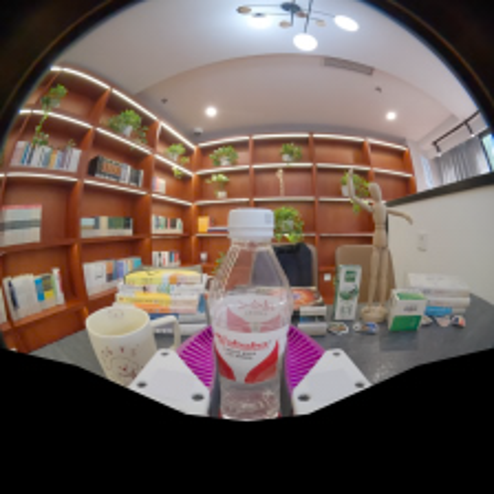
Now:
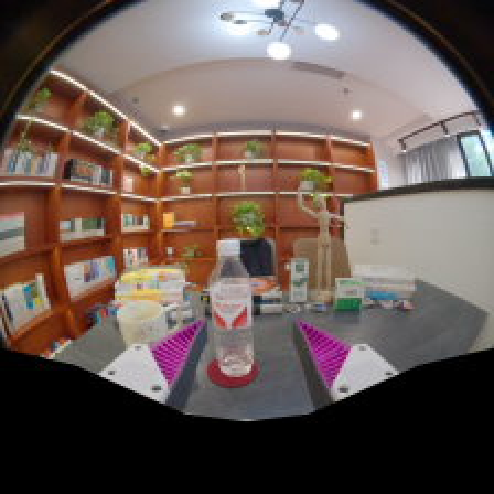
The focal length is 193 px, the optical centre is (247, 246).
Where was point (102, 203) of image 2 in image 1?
[132, 204]
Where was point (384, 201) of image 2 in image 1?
[432, 202]
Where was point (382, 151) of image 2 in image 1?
[419, 155]
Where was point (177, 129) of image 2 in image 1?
[211, 131]
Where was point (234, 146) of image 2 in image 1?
[272, 149]
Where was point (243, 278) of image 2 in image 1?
[275, 286]
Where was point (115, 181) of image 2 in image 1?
[146, 182]
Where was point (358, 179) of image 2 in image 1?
[398, 184]
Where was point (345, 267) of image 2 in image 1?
[392, 279]
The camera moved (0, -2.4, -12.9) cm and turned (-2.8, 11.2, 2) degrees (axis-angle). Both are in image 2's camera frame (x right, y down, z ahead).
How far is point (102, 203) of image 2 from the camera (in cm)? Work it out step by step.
Same point in image 1: (132, 204)
Lens distortion: too large to triangulate
Estimated depth ≈ 153.8 cm
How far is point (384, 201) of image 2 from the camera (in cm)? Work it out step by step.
Same point in image 1: (432, 202)
Lens distortion: too large to triangulate
Estimated depth ≈ 84.8 cm
